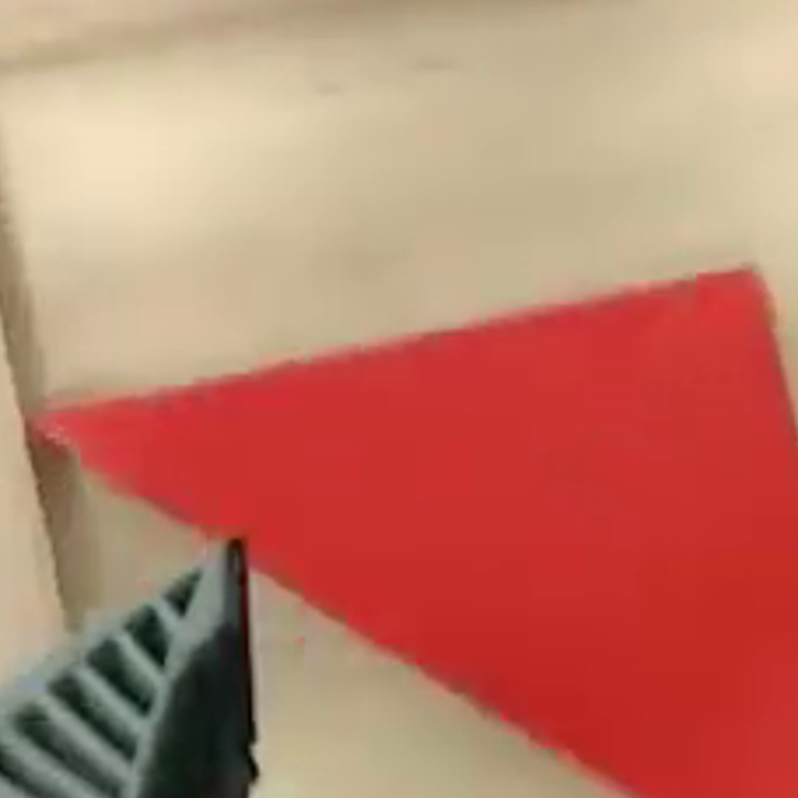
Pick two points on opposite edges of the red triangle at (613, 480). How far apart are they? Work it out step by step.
True size ≈ 4.7 cm
Endpoints: (475, 701), (745, 272)
Size in the image = √((745 - 475)² + (701 - 272)²) = 507 px
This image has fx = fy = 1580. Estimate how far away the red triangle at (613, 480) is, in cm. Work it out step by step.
Distance from the camera = focal length · true size / size in the image = 1580 · 4.7 / 507 = 14.6 cm
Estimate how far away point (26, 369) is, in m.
0.145
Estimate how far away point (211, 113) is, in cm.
14.9
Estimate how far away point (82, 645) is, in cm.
11.0
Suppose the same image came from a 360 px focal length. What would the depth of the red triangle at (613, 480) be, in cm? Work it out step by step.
Distance from the camera = focal length · true size / size in the image = 360 · 4.7 / 507 = 3.3 cm
